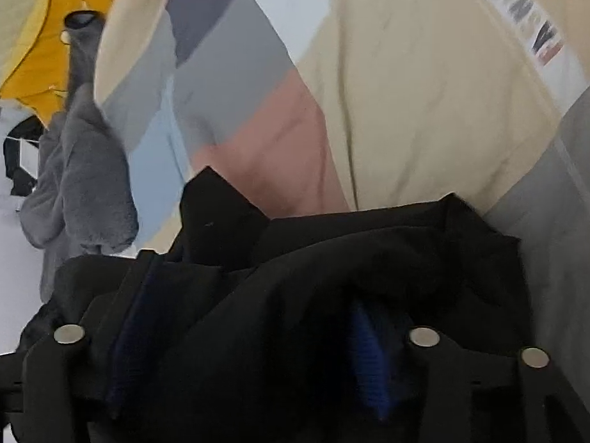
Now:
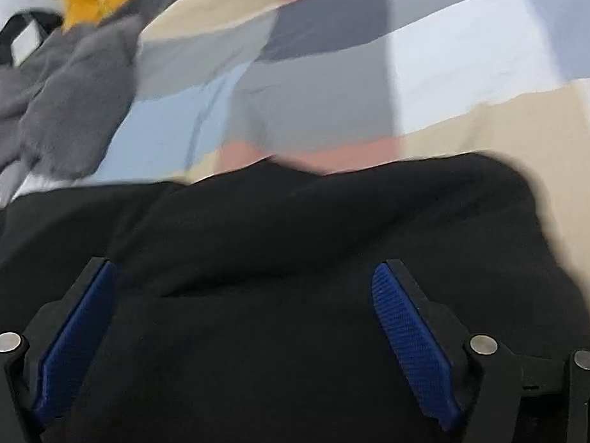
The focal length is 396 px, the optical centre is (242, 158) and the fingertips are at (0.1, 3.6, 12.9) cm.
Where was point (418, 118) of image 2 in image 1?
[298, 39]
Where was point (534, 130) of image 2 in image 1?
out of view
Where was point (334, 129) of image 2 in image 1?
[251, 92]
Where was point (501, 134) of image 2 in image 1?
[364, 12]
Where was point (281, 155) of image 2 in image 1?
[229, 139]
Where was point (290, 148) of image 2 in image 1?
[233, 129]
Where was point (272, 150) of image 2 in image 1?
[222, 141]
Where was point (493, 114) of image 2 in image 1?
out of view
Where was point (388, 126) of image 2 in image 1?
[288, 62]
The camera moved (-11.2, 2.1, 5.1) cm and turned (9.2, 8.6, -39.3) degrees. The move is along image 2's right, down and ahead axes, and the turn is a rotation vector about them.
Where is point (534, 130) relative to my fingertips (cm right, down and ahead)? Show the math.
Same point in image 1: out of view, so can't triangulate
Depth ≈ 24.8 cm
Right of the camera ≈ 22.9 cm
Down from the camera ≈ -2.1 cm
Offset = (right, down, depth) - fingertips = (22.9, -2.1, 24.8) - (0.1, 3.6, 12.9) = (22.8, -5.7, 11.9) cm
If I closed now, would that point be between the fingertips? no
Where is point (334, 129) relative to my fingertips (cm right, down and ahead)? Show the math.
Same point in image 1: (251, 92)
Lens distortion: small
With the camera's turn undone = (251, 92) rotated by (-9.2, -8.6, 39.3) degrees = (215, 152)
Parallax in x = 215 - 334 = -119 px
Pixels from centre = 215 - 242 = -27 px
Depth = (focal length * move right - pixels from centre * move ahead) / parallax = (396 * (-11.2) - (-27) * 5.1) / (-119) = (-4435.2 - (-137.7)) / (-119) = -4297.5 / (-119) = 36.1 cm
Right of the camera ≈ 8.6 cm
Down from the camera ≈ -2.7 cm
Offset = (right, down, depth) - fingertips = (8.6, -2.7, 36.1) - (0.1, 3.6, 12.9) = (8.5, -6.3, 23.2) cm
If I closed now, would that point be between the fingertips? no
